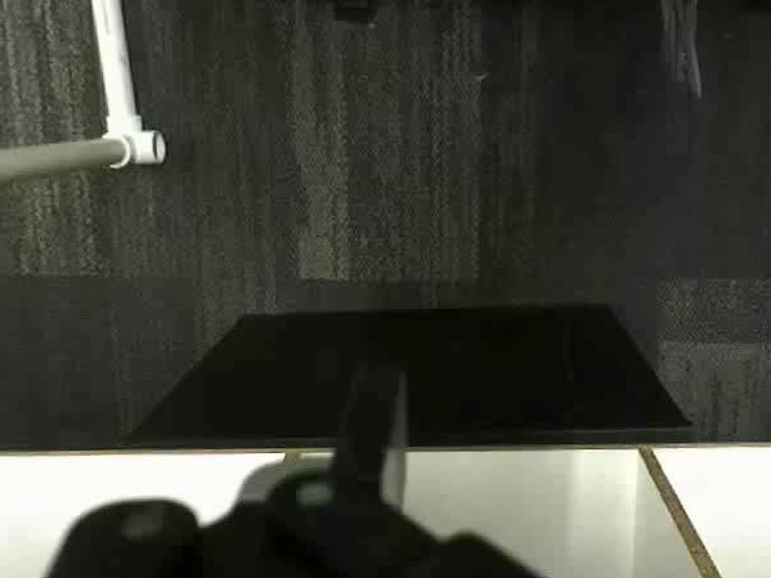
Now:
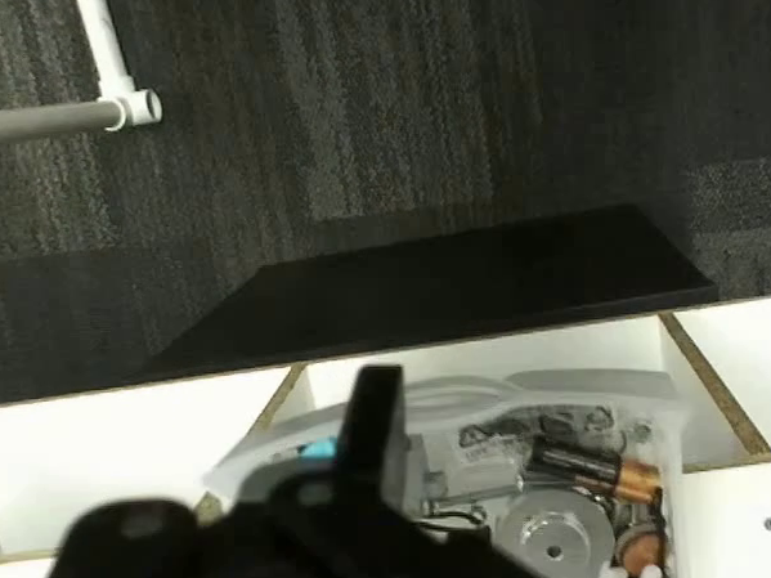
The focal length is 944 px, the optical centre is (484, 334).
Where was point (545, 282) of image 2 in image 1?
[528, 391]
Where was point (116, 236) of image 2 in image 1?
[99, 265]
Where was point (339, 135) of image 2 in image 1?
[336, 201]
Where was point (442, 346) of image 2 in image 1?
[428, 452]
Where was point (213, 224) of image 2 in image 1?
[198, 268]
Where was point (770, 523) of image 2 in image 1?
out of view
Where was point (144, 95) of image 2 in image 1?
[151, 136]
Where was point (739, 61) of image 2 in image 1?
[724, 187]
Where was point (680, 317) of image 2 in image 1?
[658, 454]
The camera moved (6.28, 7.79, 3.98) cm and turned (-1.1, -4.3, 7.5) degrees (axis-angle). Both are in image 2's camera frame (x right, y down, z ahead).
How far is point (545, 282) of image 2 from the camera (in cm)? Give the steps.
In image 1: (528, 391)
Lens distortion: small
With the camera's turn undone = (528, 391) rotated by (1.1, 4.3, -7.5) degrees = (605, 362)
Parallax in y = 362 − 282 = 80 px
Pixels from centre = 362 − 334 = 28 px
Depth = (focal length × move down − pixels from centre × move ahead) / parallax = (944 × 7.79 − 28 × 3.98) / 80 = (7353.76 − 111.44) / 80 = 7242.32 / 80 = 90.5 cm
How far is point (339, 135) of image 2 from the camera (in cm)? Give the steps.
In image 1: (336, 201)
Lens distortion: small
With the camera's turn undone = (336, 201) rotated by (1.1, 4.3, -7.5) degrees = (390, 200)
Parallax in y = 200 − 135 = 65 px
Pixels from centre = 200 − 334 = -134 px
Depth = (focal length × move down − pixels from centre × move ahead) / parallax = (944 × 7.79 − (-134) × 3.98) / 65 = (7353.76 − (-533.32)) / 65 = 7887.08 / 65 = 121.3 cm
